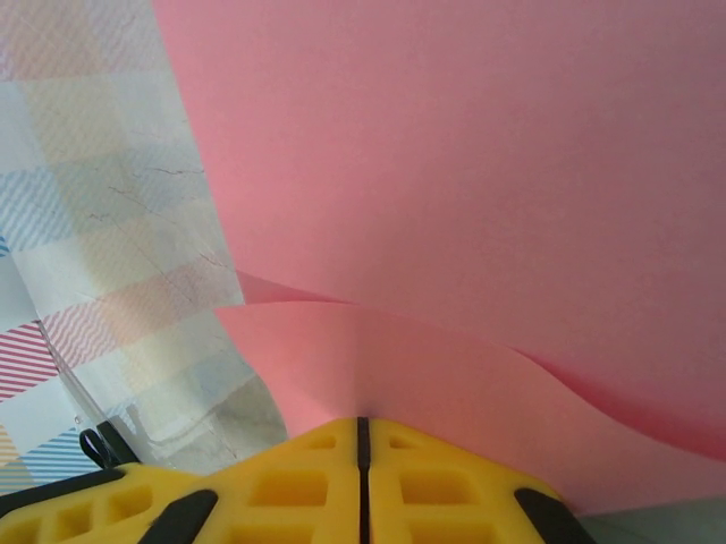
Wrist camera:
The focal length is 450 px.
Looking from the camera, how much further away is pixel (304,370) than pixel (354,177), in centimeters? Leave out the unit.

2.9

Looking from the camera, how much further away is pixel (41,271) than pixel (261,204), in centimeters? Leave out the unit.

26.0

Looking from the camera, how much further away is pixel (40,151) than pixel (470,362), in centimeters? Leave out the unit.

13.8

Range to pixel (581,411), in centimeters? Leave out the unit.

5.6

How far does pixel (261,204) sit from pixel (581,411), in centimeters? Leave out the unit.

6.6

